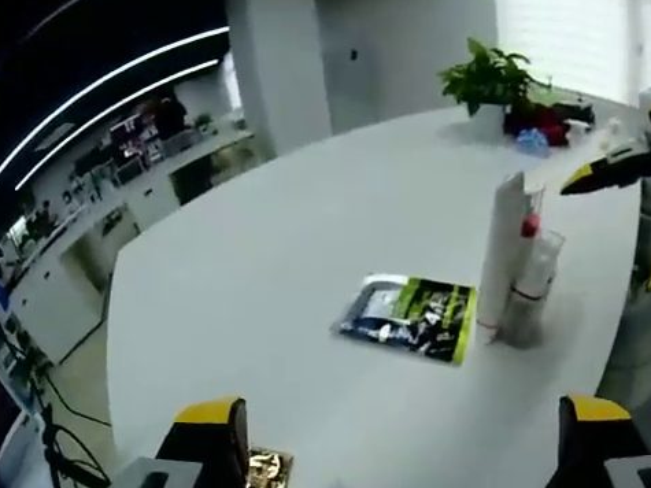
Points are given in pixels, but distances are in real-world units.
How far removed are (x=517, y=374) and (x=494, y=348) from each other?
0.041m

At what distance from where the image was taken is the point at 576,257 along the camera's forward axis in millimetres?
324

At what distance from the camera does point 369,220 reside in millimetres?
544

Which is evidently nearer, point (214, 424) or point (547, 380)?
point (214, 424)

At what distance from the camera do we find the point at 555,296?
0.923ft

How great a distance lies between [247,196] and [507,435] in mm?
824

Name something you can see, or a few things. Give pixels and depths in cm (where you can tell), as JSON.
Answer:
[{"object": "blinded window", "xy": [585, 8]}, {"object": "green potted plant", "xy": [492, 78], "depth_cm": 78.6}]

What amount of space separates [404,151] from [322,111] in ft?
7.423

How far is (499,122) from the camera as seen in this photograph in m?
0.869

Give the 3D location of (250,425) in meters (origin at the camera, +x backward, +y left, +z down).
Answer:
(-0.263, 0.093, 0.188)

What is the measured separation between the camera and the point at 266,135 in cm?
264.1

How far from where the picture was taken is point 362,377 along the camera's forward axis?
11.01 inches

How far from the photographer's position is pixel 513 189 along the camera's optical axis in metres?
0.178

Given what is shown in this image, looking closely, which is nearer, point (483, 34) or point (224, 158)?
point (483, 34)

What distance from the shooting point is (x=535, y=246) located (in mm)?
208

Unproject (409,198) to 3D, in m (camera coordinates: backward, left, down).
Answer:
(-0.587, -0.172, -0.098)

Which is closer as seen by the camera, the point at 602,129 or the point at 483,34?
the point at 602,129

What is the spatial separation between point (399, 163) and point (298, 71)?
88.99 inches
